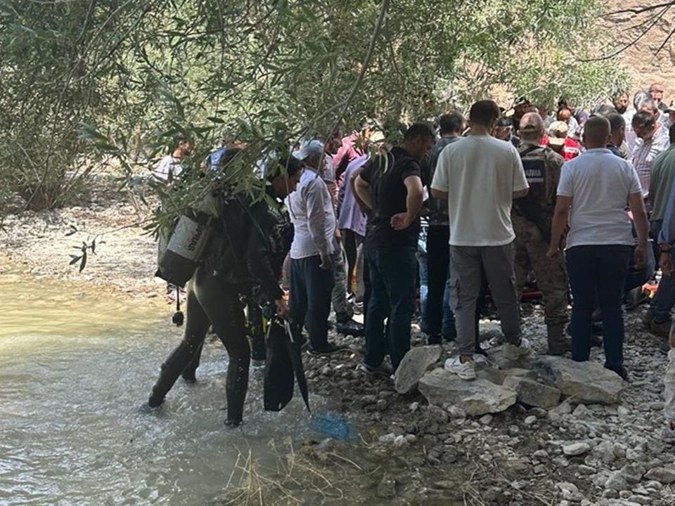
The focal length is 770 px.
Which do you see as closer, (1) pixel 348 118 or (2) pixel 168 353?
(1) pixel 348 118

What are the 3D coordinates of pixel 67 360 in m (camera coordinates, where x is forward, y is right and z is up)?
(7.88, -2.78, -1.10)

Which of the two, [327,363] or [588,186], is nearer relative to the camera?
[588,186]

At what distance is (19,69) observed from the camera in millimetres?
3912

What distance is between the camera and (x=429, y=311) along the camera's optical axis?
22.5 feet

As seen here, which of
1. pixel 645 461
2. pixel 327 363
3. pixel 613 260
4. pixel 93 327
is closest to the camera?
pixel 645 461

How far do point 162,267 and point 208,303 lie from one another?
16.3 inches

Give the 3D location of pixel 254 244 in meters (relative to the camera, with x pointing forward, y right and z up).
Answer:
(5.14, -0.55, 0.05)

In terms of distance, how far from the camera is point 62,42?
3.58 m

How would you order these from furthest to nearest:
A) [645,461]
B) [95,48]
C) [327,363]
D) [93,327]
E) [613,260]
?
[93,327] → [327,363] → [613,260] → [645,461] → [95,48]

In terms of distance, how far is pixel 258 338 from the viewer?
20.6 ft

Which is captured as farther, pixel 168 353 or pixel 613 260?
pixel 168 353

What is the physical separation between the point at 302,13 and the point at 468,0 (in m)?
2.72

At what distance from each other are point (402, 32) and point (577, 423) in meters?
2.85

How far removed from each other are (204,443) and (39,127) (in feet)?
8.69

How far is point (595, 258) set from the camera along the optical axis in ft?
18.4

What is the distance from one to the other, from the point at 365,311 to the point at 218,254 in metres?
1.81

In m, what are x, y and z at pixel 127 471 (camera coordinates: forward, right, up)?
(5.30, -1.45, -1.51)

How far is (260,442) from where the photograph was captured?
560 cm

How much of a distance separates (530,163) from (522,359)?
1.57m

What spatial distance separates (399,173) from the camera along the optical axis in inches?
233

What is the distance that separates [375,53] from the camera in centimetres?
416

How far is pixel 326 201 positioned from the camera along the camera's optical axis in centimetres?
632
